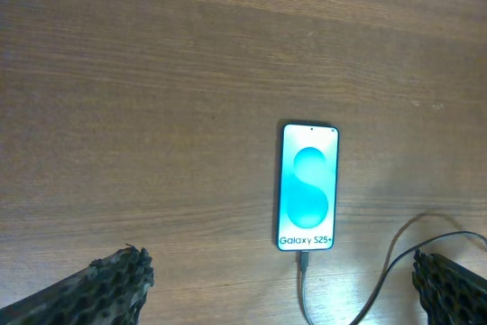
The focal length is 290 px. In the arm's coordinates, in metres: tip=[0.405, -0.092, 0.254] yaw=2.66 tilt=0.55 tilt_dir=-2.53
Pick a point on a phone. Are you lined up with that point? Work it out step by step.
Phone: at (310, 141)
Spot straight below the gripper: (226, 196)
Offset right in the picture ≈ 0.102 m
Offset up in the picture ≈ 0.068 m
Picture right, in the arm's axes = (cos(yaw), sin(yaw)) = (cos(2.66), sin(2.66)) = (-0.886, 0.463)
Picture up, in the arm's axes = (-sin(yaw), cos(yaw)) = (-0.463, -0.886)
Move = offset right × picture right + offset up × picture up = 0.102 × (-0.886, 0.463) + 0.068 × (-0.463, -0.886) = (-0.122, -0.013) m
Goal = tip + move = (0.405, -0.092) + (-0.122, -0.013) = (0.283, -0.105) m
Distance to move = √((-0.122)² + (-0.013)²) = 0.123 m
Lined up (within 0.02 m)? 0.123 ≥ 0.02, so no
